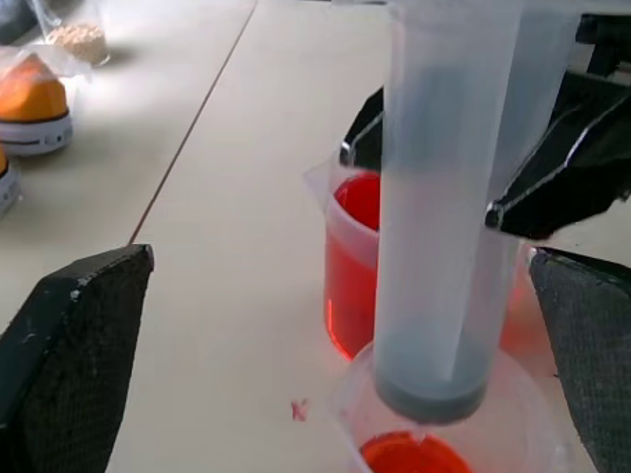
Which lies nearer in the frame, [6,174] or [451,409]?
[451,409]

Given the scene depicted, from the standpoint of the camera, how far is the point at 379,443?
0.854 ft

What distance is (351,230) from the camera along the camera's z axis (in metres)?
0.24

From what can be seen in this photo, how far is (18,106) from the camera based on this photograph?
396 mm

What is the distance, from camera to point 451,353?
16.4cm

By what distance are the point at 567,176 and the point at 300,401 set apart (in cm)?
20.9

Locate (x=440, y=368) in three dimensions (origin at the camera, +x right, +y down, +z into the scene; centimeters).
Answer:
(3.7, 4.0, 16.8)

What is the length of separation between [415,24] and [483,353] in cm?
10.1

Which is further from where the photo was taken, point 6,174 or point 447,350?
point 6,174

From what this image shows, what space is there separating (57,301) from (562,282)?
0.257 ft

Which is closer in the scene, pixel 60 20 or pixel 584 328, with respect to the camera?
pixel 584 328

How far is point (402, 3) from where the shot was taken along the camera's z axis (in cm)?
11.5

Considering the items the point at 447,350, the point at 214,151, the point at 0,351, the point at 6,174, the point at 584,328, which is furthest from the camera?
the point at 214,151

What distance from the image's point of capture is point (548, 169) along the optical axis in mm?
120

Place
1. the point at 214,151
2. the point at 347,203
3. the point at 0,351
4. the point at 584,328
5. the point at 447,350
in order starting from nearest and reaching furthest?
1. the point at 0,351
2. the point at 584,328
3. the point at 447,350
4. the point at 347,203
5. the point at 214,151

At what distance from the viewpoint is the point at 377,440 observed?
0.853 feet

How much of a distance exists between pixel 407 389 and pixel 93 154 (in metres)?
0.35

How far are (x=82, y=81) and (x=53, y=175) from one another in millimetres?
152

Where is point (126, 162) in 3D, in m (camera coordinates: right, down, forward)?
(-0.152, -0.059, 0.432)

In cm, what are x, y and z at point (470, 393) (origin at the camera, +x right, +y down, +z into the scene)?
(4.9, 5.0, 17.7)

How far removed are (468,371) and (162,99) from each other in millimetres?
421

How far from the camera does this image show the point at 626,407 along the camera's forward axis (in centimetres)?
7.5

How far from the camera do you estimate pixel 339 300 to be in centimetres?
28.4
